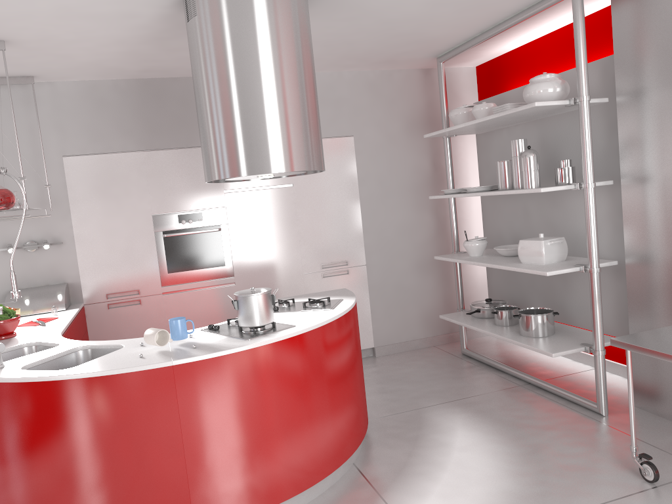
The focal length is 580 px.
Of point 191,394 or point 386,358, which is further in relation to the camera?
point 386,358

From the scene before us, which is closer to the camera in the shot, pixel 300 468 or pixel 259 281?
pixel 300 468

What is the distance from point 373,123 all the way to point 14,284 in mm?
3417

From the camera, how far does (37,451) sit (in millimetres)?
2502

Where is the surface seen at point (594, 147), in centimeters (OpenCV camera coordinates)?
(170, -68, 382)

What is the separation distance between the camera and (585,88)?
11.1 feet

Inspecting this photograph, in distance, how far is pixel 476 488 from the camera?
2891 millimetres

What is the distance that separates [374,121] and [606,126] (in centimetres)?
211

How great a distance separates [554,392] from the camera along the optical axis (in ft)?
13.1

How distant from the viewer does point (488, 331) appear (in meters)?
4.27

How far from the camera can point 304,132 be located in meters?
2.91

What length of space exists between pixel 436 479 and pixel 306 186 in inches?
112

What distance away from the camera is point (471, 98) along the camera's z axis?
5549mm

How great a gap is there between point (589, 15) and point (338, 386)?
3151 millimetres

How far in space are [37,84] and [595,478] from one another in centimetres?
454

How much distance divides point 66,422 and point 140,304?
2331mm

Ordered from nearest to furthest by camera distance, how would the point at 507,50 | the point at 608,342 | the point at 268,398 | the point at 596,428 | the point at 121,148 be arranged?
the point at 268,398 → the point at 596,428 → the point at 608,342 → the point at 121,148 → the point at 507,50

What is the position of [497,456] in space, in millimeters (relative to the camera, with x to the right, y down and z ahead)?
(888, 1126, 3206)

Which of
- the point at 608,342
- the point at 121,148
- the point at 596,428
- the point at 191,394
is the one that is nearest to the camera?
the point at 191,394

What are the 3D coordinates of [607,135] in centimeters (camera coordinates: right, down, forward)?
(173, -74, 370)

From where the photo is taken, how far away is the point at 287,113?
2.85 m

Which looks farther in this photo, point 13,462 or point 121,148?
point 121,148

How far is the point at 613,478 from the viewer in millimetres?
2852
